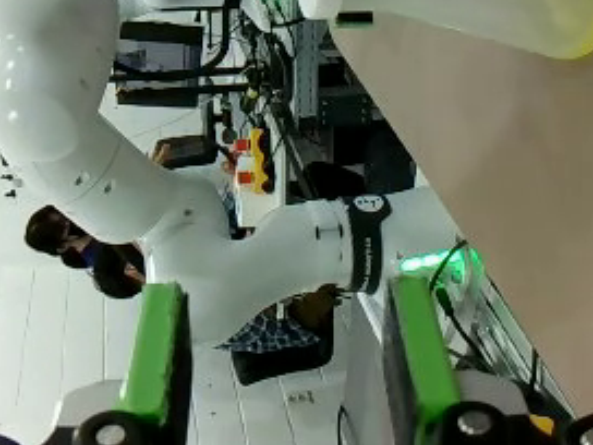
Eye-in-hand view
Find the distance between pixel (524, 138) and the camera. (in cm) 53.0 cm.
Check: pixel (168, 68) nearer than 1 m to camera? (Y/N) N.
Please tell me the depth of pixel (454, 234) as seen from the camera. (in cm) 95.6 cm.
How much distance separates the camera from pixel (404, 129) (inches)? 30.6 in.
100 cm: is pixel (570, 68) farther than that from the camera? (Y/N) N.
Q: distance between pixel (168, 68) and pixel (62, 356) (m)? 1.330 m.
